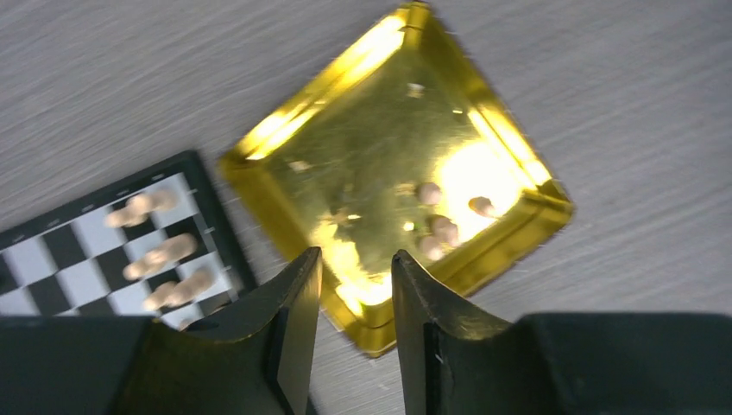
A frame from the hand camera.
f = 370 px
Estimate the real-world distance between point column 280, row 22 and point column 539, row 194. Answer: Roughly 0.229 meters.
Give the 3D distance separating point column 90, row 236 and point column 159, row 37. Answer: I'd say 0.162 meters.
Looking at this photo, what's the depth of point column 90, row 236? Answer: 0.288 meters from the camera.
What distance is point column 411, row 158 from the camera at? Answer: Roughly 0.279 meters from the viewpoint.
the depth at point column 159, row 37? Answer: Depth: 0.281 meters.
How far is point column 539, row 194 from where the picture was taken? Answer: The camera is 0.274 meters from point column 539, row 194.
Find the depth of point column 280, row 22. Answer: Estimated at 0.275 meters.
